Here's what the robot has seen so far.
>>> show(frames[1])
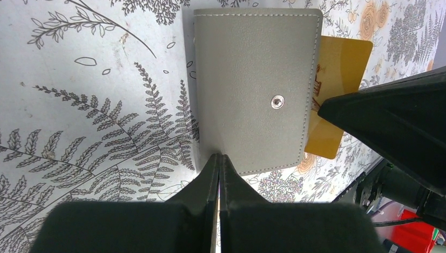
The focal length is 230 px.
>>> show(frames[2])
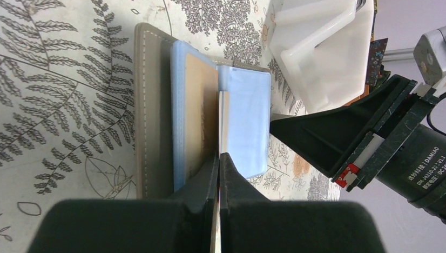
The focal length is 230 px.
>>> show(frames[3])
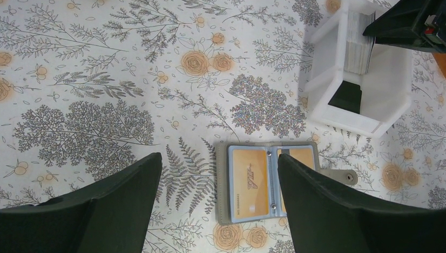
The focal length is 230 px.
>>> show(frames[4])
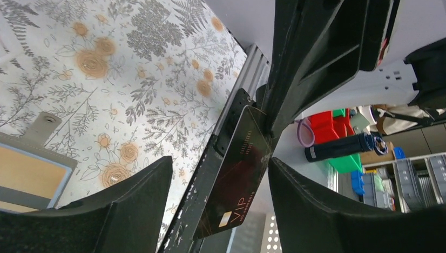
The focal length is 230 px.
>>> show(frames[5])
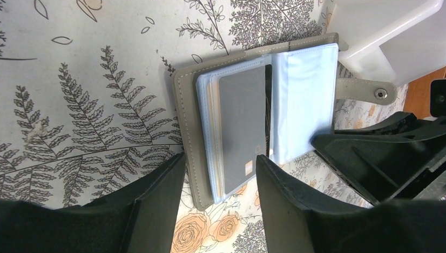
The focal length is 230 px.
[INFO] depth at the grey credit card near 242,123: 16cm
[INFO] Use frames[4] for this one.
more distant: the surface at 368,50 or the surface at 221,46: the surface at 221,46
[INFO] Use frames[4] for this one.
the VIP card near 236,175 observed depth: 14cm
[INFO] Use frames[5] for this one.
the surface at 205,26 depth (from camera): 14cm
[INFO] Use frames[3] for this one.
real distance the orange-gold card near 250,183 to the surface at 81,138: 22cm
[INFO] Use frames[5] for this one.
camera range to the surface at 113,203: 7cm
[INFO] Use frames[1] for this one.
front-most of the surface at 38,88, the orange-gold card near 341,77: the surface at 38,88
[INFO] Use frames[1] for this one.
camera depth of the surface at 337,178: 33cm
